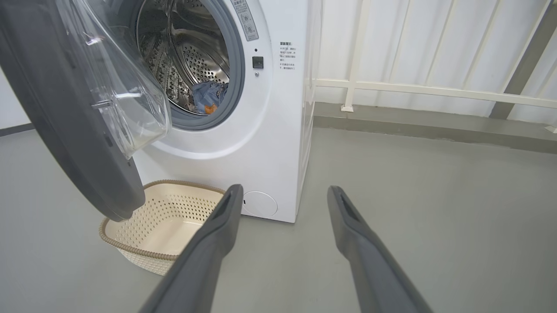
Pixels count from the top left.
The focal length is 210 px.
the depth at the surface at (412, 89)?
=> Around 108.1 centimetres.
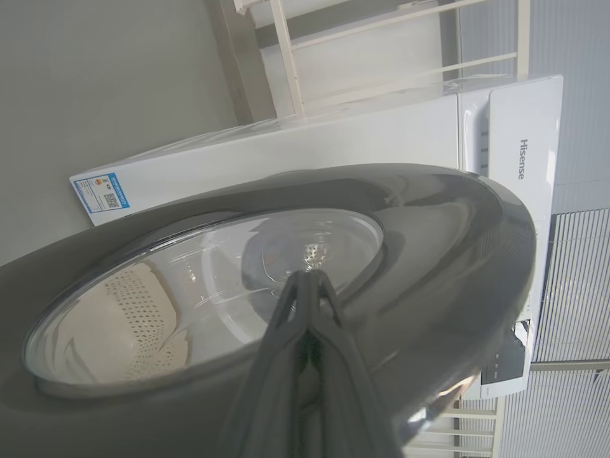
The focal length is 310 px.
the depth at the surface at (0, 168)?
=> Around 48.1 centimetres.
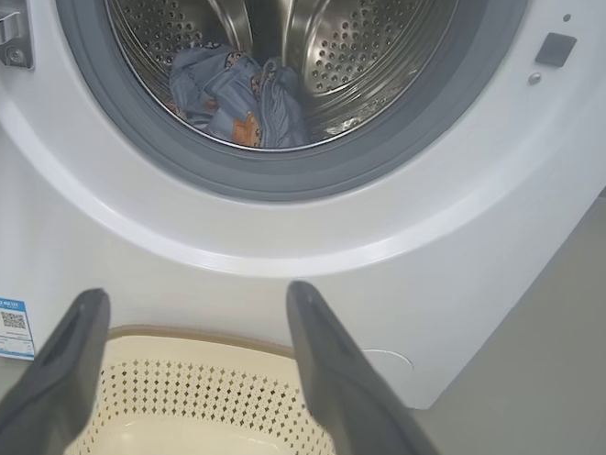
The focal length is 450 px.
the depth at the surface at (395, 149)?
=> Around 38.0 centimetres.
